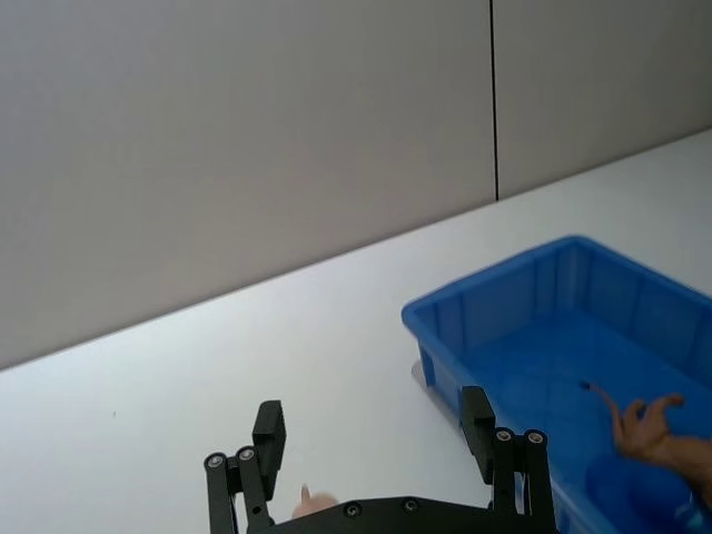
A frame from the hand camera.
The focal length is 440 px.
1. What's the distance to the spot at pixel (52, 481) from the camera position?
It's 34.0 cm away.
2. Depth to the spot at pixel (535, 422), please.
Estimated at 30.4 cm.
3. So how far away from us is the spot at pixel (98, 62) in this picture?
39.8 cm, roughly.
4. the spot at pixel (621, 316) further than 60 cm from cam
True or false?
False
